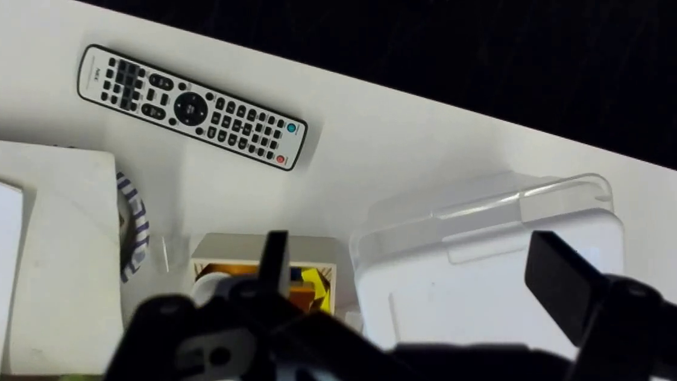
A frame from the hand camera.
3D distance between the point at (209, 338) and the point at (481, 169) = 0.380 m
the point at (404, 99) camera distance = 0.422 m
the point at (661, 220) camera depth = 0.467 m
the point at (461, 128) z distance from camera = 0.432 m
distance from camera to the point at (509, 338) = 0.351 m
distance from camera to the point at (481, 169) = 0.442 m
